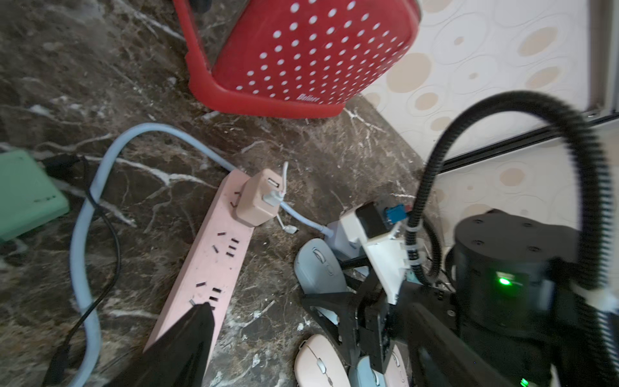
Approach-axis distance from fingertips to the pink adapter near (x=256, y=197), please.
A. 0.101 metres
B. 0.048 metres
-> A.
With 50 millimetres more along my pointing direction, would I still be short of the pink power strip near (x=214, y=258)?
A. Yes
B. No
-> A.
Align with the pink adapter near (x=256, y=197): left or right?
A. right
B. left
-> B.
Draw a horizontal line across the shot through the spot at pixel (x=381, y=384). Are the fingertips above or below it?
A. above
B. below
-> A.
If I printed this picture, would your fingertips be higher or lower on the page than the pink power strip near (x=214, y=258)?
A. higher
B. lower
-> B.
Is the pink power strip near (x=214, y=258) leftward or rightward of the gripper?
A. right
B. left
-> B.
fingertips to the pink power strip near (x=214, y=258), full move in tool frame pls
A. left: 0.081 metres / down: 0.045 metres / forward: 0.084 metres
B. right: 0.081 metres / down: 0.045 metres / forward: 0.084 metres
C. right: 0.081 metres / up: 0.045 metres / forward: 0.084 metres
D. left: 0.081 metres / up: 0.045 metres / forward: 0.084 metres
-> A.
